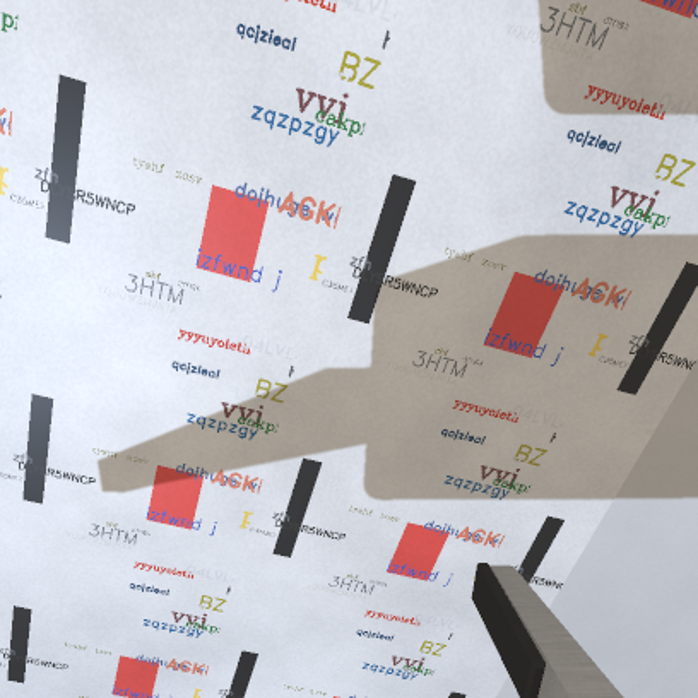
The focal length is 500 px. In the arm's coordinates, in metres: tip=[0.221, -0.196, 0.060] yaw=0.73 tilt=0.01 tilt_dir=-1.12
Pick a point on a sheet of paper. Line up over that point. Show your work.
Sheet of paper: at (231, 353)
Going straight down, the gripper lands at: (243, 491)
Offset right in the picture ≈ -0.001 m
Offset up in the picture ≈ 0.037 m
Picture right, in the arm's axes = (cos(yaw), sin(yaw)) = (cos(0.73), sin(0.73)) = (0.745, 0.667)
Picture up, in the arm's axes = (-sin(yaw), cos(yaw)) = (-0.667, 0.745)
Move = offset right × picture right + offset up × picture up = -0.001 × (0.745, 0.667) + 0.037 × (-0.667, 0.745) = (-0.025, 0.027) m
New position = tip + move = (0.221, -0.196) + (-0.025, 0.027) = (0.196, -0.169) m
Length of the move = √((-0.025)² + 0.027²) = 0.037 m
Lined up before the move (within 0.02 m)? 0.037 ≥ 0.02, so no
